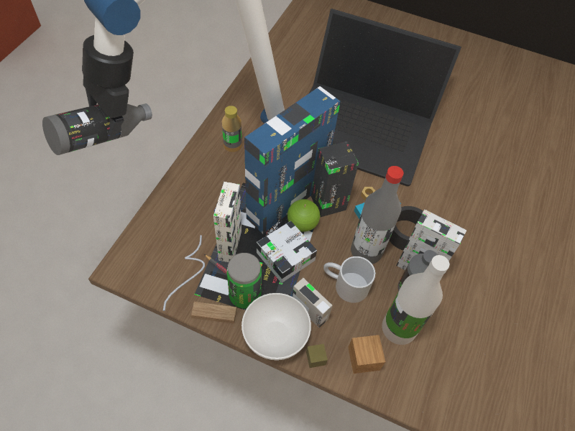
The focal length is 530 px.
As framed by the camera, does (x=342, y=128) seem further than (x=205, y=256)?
Yes

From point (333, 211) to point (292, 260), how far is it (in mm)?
193

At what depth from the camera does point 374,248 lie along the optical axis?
3.797ft

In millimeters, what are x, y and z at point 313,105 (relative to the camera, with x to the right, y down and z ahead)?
(54, -224, 1077)

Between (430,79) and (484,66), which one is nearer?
(430,79)

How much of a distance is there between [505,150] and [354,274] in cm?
58.9

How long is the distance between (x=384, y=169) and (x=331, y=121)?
29.5 centimetres

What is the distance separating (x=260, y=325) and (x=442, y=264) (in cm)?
42.3

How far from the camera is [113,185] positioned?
83.33 inches

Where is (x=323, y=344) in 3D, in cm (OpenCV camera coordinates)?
(7.3, 26.4, 107.5)

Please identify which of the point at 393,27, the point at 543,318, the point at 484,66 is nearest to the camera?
the point at 543,318

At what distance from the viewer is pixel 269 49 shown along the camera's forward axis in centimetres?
102.8

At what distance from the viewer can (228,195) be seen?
3.526ft

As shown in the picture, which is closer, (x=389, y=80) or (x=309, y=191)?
(x=309, y=191)

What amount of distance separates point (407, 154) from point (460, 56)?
0.467 metres

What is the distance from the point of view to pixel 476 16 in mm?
1651

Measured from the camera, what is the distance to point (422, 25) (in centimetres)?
170.8

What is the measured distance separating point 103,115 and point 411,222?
0.757m

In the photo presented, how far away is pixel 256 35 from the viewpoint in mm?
979

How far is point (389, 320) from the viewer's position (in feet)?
3.541

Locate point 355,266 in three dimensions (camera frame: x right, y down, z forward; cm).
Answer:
(15.1, 11.3, 117.3)

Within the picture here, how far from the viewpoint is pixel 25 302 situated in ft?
6.002

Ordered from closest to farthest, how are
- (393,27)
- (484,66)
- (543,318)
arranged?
(543,318), (393,27), (484,66)
